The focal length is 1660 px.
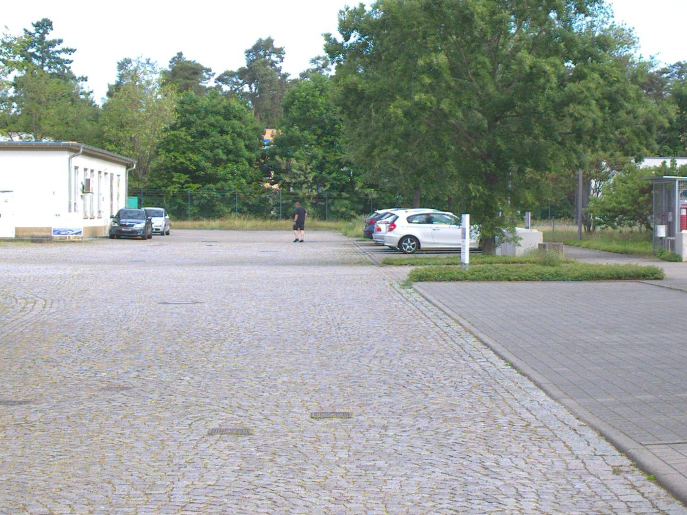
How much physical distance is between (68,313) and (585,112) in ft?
65.5

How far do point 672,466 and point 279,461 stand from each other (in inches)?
96.6

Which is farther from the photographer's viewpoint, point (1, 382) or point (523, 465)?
point (1, 382)

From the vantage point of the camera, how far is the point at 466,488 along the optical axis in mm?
9654

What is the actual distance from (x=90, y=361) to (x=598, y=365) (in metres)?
5.17

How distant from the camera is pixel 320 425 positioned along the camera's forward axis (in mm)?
12200

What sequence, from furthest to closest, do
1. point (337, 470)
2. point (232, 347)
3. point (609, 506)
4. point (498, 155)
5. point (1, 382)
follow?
1. point (498, 155)
2. point (232, 347)
3. point (1, 382)
4. point (337, 470)
5. point (609, 506)

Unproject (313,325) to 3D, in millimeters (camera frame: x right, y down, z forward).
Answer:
(-411, 905, 22377)

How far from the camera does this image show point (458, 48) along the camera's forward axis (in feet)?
138

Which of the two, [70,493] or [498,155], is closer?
[70,493]

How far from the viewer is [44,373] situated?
52.5ft

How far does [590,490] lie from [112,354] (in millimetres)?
8862

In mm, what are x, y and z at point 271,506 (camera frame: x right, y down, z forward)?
(-383, 1320, 8877)

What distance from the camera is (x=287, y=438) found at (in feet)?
38.0

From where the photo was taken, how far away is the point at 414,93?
43819 mm

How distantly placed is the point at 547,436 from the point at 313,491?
3.04m

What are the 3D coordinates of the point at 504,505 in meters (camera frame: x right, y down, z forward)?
(0.88, 1.36, 9.17)

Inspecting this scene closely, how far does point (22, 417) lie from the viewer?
1248cm

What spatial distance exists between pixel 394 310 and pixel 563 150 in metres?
18.4

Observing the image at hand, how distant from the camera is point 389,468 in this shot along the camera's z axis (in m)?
10.2

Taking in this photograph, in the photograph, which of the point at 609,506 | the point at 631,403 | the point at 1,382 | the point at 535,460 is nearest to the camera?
the point at 609,506

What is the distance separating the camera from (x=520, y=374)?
16.3m

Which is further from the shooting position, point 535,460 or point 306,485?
point 535,460
